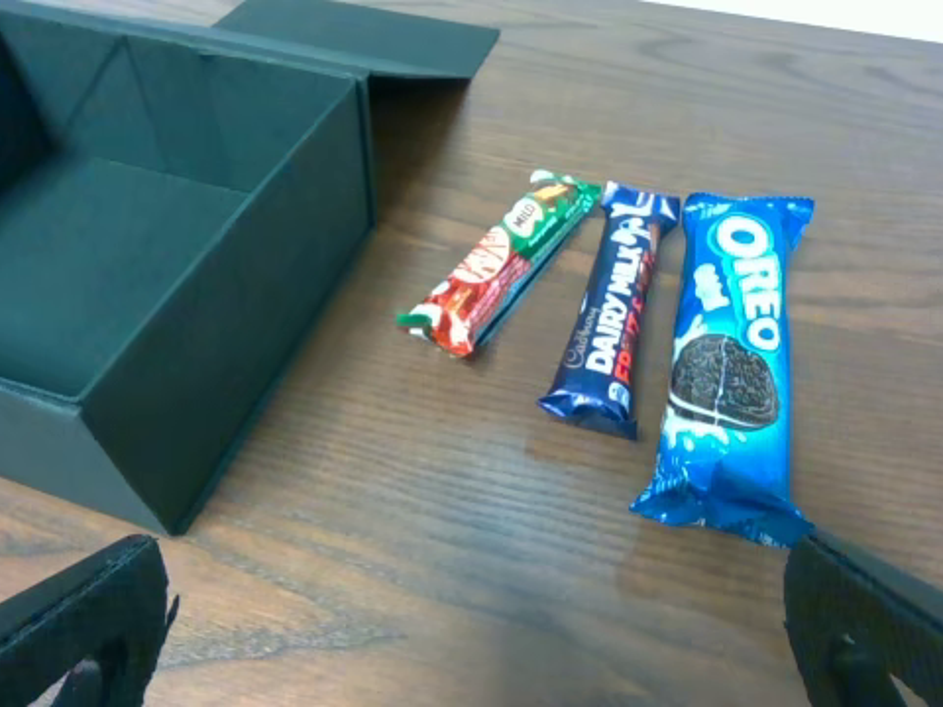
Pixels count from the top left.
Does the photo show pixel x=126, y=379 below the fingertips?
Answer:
no
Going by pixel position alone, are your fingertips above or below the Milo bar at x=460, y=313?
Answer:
below
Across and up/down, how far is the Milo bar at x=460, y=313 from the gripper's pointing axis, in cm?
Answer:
0.3 to the left and 2.3 down
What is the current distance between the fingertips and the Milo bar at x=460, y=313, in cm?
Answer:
17.3
